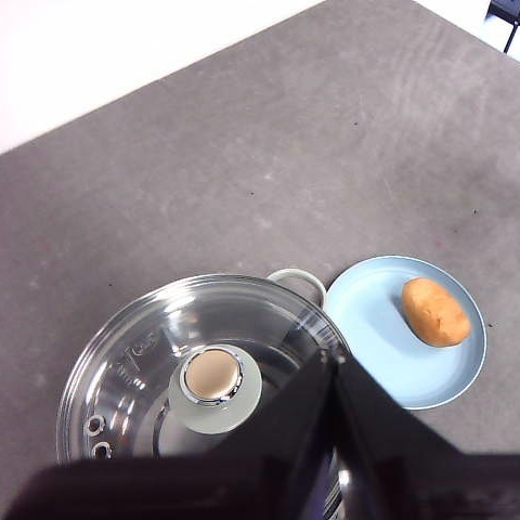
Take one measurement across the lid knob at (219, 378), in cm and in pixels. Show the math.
Real span ≈ 6.8 cm
Edge pixels: (194, 430), (235, 347)
Apparent span = √((235 - 194)² + (430 - 347)²) = 93 px
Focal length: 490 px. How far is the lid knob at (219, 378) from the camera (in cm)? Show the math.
Distance = focal length · real span / apparent span = 490 · 6.8 / 93 = 35.8 cm
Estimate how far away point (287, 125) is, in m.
0.802
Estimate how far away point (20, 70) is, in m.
0.657
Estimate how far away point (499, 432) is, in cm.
55.5
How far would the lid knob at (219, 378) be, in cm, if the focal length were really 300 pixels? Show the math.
Distance = focal length · real span / apparent span = 300 · 6.8 / 93 = 21.9 cm
